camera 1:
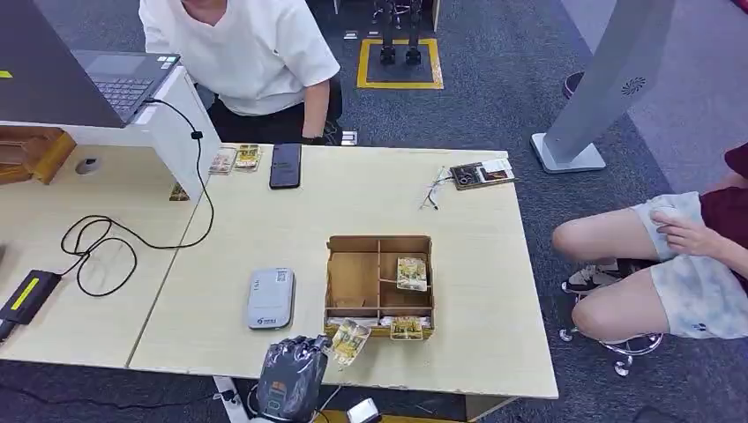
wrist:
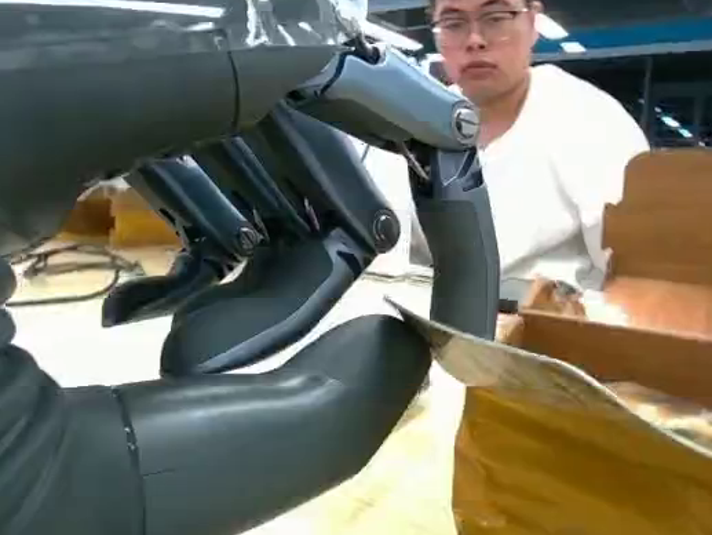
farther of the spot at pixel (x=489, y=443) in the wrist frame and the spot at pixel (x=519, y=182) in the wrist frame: The spot at pixel (x=519, y=182) in the wrist frame.
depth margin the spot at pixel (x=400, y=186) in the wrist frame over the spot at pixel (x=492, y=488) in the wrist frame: 24 inches.
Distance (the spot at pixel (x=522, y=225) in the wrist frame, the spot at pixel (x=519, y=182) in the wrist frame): 3 inches.
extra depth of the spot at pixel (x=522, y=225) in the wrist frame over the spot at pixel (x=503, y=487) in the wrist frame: 32 inches.
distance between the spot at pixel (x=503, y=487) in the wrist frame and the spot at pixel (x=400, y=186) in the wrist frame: 25 inches.
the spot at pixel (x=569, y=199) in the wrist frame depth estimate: 37 inches.
